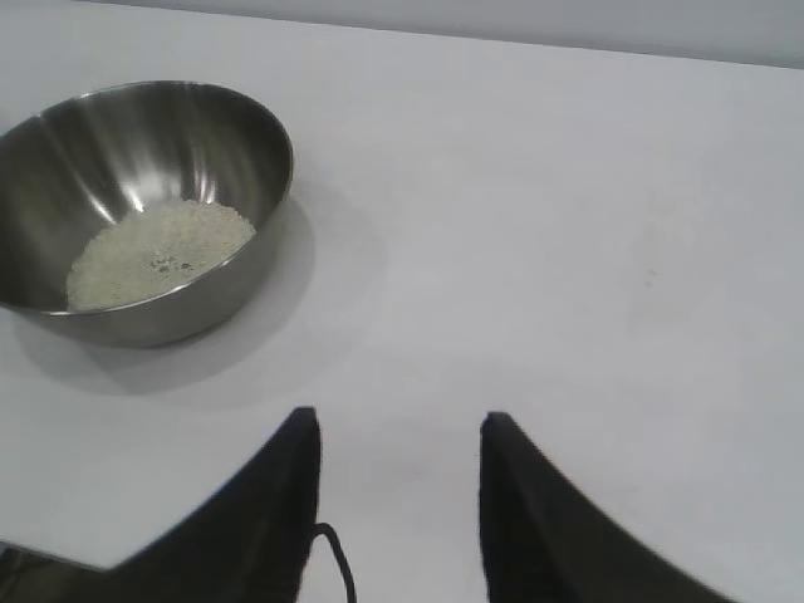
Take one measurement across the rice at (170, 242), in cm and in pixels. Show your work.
Actual span ≈ 12.5 cm
Edge pixels: (67, 298), (233, 208)
Span in pixels = sqrt((233 - 67)^2 + (298 - 208)^2) = 189 px
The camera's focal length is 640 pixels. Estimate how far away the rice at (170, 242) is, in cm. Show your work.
Distance from the camera = focal length * actual span / span in pixels = 640 * 12.5 / 189 = 42.3 cm
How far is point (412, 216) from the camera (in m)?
0.48
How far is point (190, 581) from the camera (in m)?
0.07
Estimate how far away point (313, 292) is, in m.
0.44
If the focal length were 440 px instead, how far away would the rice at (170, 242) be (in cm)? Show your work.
Distance from the camera = focal length * actual span / span in pixels = 440 * 12.5 / 189 = 29.1 cm
